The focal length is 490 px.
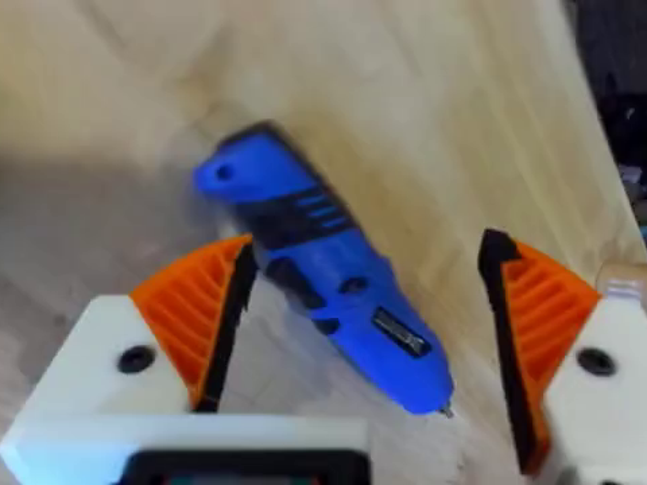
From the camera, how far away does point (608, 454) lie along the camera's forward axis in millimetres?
88

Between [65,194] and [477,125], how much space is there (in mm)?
261

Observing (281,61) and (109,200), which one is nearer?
(109,200)

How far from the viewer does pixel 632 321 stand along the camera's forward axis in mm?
117

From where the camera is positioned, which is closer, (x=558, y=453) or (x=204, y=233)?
(x=558, y=453)

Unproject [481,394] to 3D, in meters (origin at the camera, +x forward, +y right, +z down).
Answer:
(0.366, 0.119, 0.114)

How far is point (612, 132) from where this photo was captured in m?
2.096

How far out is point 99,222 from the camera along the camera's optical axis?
0.202 m

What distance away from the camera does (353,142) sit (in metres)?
0.275

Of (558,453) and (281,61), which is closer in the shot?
(558,453)

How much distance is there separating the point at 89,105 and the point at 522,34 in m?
0.311

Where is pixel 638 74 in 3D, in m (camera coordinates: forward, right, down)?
(2.379, 1.587, -0.849)

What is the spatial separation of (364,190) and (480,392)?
0.190 metres

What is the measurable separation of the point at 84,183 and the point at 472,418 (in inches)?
11.90

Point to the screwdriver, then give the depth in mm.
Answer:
(321, 286), 228 mm

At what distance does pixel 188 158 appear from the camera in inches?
8.67

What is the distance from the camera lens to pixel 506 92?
35.7cm

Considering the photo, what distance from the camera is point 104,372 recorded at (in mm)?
141
